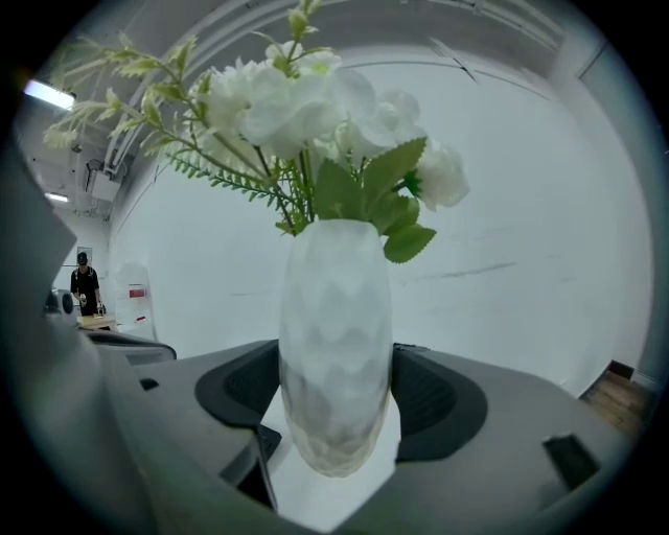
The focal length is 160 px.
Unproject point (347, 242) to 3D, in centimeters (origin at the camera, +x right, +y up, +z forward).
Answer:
(0.5, 1.0, 6.8)

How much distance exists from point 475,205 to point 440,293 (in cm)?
34.8

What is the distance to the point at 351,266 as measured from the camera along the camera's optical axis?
0.066 m

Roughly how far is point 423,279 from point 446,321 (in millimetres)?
162

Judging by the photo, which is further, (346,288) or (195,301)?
(195,301)

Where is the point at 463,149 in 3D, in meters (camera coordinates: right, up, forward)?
(0.525, 0.475, 0.451)

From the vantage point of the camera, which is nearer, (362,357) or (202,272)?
(362,357)

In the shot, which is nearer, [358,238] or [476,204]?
[358,238]

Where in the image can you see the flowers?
(298,99)

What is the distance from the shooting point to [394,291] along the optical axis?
488mm

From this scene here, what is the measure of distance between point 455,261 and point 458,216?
160 millimetres

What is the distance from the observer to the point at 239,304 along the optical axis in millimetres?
642

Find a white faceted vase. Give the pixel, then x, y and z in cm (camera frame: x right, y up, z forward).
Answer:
(336, 345), at (0.0, -3.3, 6.2)

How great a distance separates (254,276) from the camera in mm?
625

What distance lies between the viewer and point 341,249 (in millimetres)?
67

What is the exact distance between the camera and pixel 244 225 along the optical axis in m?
0.657

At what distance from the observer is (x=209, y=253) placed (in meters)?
0.714

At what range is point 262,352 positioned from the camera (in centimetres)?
6.7

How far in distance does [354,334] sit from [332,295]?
1.9 centimetres
